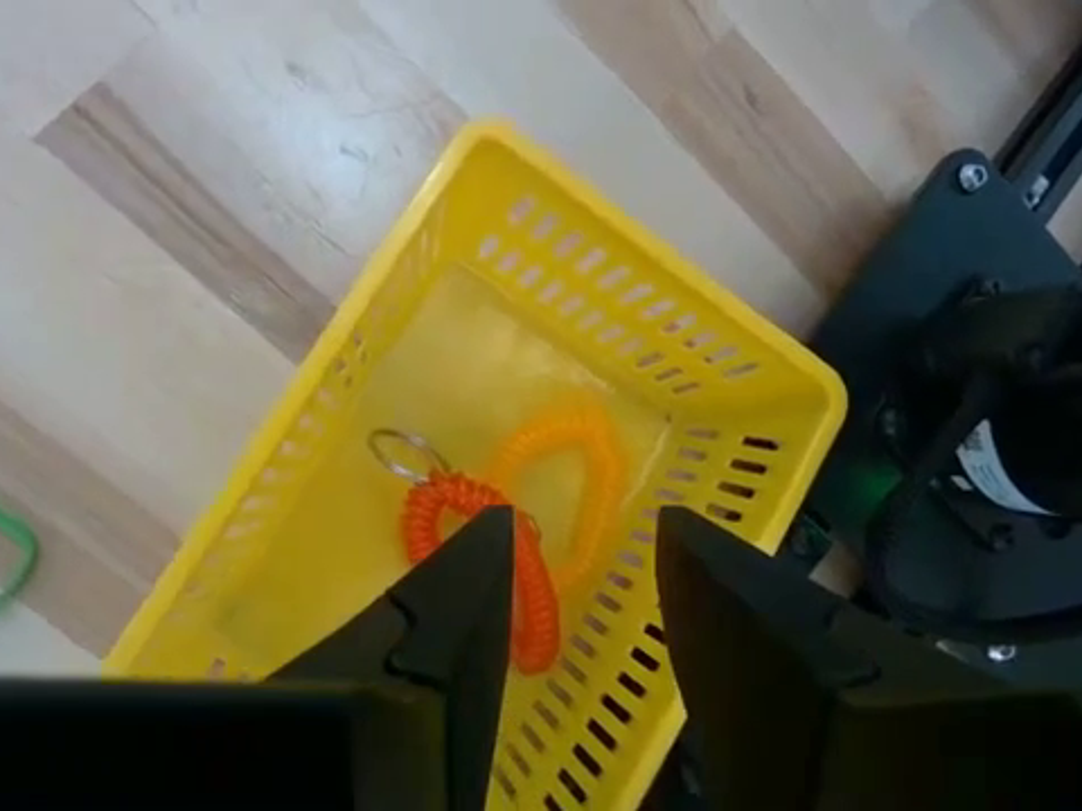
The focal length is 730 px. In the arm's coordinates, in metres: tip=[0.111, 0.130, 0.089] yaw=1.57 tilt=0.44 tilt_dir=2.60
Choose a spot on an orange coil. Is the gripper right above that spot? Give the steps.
Orange coil: at (535, 595)
Spot straight below the gripper: (467, 477)
Offset right in the picture ≈ 0.016 m
Offset up in the picture ≈ -0.031 m
Picture right, in the arm's axes = (cos(yaw), sin(yaw)) = (cos(1.57), sin(1.57)) = (0.001, 1.000)
Picture up, in the arm's axes = (-sin(yaw), cos(yaw)) = (-1.000, 0.001)
Move = offset right × picture right + offset up × picture up = 0.016 × (0.001, 1.000) + (-0.031) × (-1.000, 0.001) = (0.031, 0.016) m
Target = tip + move = (0.111, 0.130) + (0.031, 0.016) = (0.142, 0.146) m
Length of the move = √(0.031² + 0.016²) = 0.035 m
Lined up (within 0.02 m)? 0.035 ≥ 0.02, so no
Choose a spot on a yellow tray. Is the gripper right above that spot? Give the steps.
Yellow tray: at (774, 386)
Spot straight below the gripper: (467, 477)
Offset right in the picture ≈ 0.073 m
Offset up in the picture ≈ 0.025 m
Picture right, in the arm's axes = (cos(yaw), sin(yaw)) = (cos(1.57), sin(1.57)) = (0.001, 1.000)
Picture up, in the arm's axes = (-sin(yaw), cos(yaw)) = (-1.000, 0.001)
Move = offset right × picture right + offset up × picture up = 0.073 × (0.001, 1.000) + 0.025 × (-1.000, 0.001) = (-0.025, 0.073) m
Target = tip + move = (0.111, 0.130) + (-0.025, 0.073) = (0.086, 0.203) m
Length of the move = √((-0.025)² + 0.073²) = 0.077 m
Lined up (within 0.02 m)? 0.077 ≥ 0.02, so no
